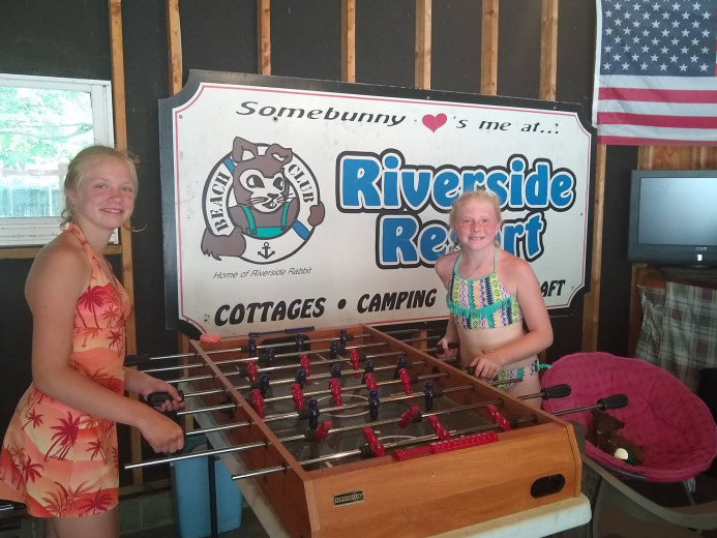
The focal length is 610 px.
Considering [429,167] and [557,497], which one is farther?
[429,167]

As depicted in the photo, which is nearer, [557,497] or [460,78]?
[557,497]

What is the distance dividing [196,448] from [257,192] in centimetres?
126

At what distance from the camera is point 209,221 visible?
9.52 feet

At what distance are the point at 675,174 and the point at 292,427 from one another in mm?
3200

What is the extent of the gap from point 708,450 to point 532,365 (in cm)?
77

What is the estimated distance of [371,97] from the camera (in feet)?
10.4

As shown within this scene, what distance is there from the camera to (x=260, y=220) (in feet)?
9.88

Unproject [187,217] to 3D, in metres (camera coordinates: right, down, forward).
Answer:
(-0.80, -0.24, 2.86)

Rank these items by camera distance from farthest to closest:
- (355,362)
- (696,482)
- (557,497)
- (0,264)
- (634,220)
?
(634,220) > (696,482) > (0,264) > (355,362) > (557,497)

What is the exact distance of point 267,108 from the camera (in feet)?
9.68

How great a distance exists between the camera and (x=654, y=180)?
3833 millimetres

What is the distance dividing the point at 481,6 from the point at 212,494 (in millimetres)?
3000

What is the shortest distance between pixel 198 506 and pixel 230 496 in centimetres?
18

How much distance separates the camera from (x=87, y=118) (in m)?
2.73

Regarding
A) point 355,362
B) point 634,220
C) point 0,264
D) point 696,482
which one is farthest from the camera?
point 634,220

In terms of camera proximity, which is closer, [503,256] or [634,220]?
[503,256]

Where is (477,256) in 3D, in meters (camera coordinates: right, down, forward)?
(0.47, -0.05, 2.39)

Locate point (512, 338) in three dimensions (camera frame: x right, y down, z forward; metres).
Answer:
(0.60, 0.27, 2.35)

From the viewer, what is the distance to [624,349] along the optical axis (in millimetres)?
4271

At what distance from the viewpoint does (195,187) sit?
2.86 metres

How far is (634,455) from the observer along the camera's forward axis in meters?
2.57

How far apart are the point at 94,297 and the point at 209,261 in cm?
127
